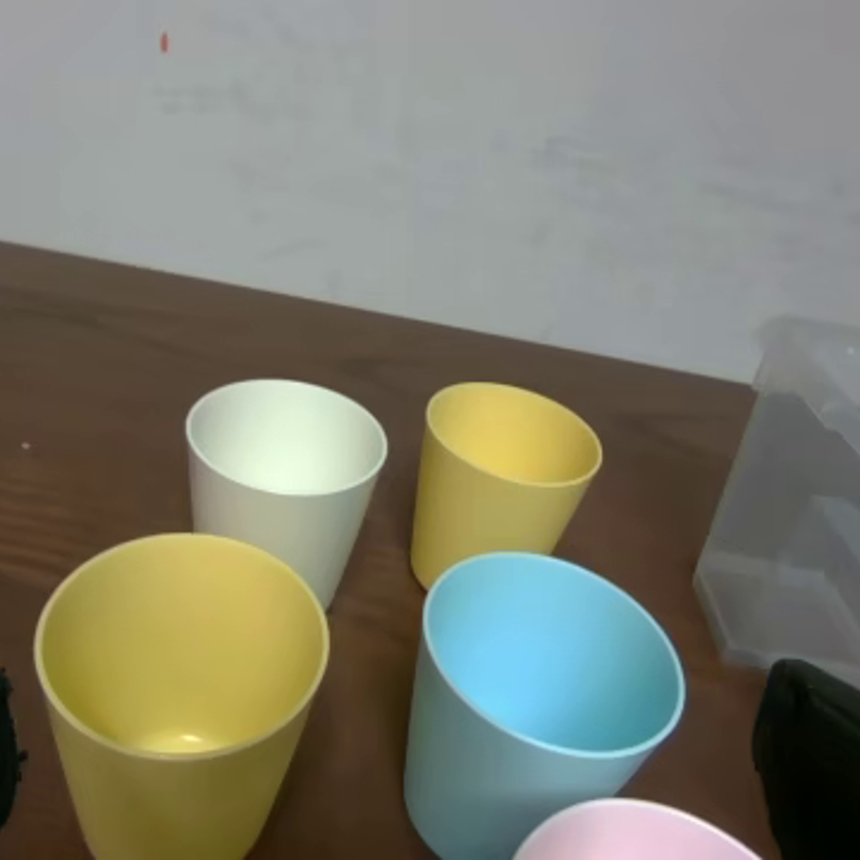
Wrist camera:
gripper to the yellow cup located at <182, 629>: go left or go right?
From what I can see, left.
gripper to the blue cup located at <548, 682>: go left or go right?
From what I can see, right.
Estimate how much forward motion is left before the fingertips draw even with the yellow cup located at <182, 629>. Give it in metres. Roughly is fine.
Around 0.12 m forward.
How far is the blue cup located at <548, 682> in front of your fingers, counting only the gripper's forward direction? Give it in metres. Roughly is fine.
0.13 m more.
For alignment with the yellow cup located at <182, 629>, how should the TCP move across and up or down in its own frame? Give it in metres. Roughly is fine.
Move the gripper 0.06 m left and 0.09 m down.
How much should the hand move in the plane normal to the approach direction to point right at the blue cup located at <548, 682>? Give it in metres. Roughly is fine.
In the gripper frame, pointing the fingers straight at the blue cup located at <548, 682> calls for a shift of 0.06 m right and 0.13 m down.
